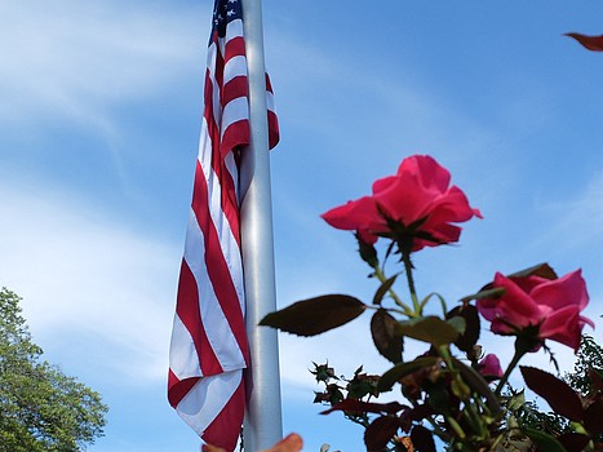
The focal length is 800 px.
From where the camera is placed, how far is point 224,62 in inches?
146

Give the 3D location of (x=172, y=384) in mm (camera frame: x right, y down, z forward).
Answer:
(-476, 582, 2935)

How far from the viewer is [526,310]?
1.73 feet

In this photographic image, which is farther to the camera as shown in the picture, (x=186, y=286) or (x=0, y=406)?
(x=0, y=406)

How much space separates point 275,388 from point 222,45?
1.77 m

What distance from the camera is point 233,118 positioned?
3247 mm

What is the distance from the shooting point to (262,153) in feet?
10.6

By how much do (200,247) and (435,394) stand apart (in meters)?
2.73

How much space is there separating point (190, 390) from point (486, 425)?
2518mm

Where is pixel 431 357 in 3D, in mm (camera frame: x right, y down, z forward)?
(80, 80, 494)

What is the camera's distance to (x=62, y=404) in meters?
13.7

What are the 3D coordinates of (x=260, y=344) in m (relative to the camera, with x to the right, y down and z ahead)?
(-0.15, 0.42, 2.83)

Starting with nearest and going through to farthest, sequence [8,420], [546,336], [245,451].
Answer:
[546,336] < [245,451] < [8,420]

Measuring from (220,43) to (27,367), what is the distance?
11306 mm

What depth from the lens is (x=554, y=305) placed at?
54 centimetres

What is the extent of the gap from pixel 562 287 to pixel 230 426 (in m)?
2.35

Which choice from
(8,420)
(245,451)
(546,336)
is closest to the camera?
(546,336)

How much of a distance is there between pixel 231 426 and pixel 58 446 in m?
11.9

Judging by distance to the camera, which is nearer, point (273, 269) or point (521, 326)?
point (521, 326)

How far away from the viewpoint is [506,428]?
62cm

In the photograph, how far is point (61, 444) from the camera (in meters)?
13.6

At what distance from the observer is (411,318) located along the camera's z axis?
0.51 meters

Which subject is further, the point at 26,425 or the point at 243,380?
the point at 26,425
